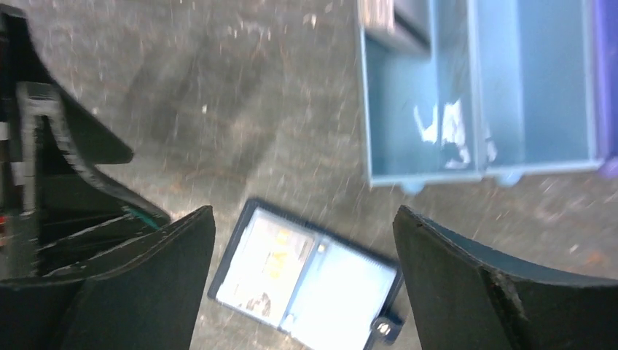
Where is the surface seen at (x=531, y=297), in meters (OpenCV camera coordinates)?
(0.042, 0.023, 0.058)

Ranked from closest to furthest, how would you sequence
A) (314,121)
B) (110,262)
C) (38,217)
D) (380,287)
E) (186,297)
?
(110,262) < (186,297) < (38,217) < (380,287) < (314,121)

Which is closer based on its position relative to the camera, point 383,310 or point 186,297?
point 186,297

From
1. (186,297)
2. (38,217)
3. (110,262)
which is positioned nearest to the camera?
(110,262)

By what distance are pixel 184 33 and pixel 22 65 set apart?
13.5cm

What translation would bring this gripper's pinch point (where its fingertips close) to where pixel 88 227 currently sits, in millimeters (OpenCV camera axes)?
(-119, 11, 23)

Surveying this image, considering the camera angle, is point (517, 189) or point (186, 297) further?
point (517, 189)

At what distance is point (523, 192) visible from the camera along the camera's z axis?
28.2 centimetres

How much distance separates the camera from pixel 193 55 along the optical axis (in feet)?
0.953

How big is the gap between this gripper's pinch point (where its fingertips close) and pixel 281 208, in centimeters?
14.5

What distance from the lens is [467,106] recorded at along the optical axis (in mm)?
267

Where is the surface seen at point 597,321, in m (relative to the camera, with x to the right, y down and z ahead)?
(0.045, 0.023, 0.049)

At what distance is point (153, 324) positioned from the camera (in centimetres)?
8.9

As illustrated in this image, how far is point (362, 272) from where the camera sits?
27.2 centimetres

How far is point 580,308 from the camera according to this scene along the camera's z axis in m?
0.049

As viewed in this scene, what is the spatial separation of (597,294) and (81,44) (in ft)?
1.262

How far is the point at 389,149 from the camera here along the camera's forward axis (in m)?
0.284

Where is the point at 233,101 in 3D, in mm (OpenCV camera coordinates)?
(-68, -69, 290)

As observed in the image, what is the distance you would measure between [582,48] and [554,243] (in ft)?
0.542

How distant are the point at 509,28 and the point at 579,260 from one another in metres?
0.217

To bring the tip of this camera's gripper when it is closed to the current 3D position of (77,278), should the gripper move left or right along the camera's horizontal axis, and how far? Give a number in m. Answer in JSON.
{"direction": "left", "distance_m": 0.047}

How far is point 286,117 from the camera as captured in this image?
0.289 m

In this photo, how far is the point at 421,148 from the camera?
0.282m

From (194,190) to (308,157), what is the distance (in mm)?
112

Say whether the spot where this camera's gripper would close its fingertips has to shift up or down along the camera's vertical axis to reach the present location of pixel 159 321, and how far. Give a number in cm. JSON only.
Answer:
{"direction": "down", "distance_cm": 2.6}

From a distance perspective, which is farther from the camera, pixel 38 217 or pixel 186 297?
pixel 38 217

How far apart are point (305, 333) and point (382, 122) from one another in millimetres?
202
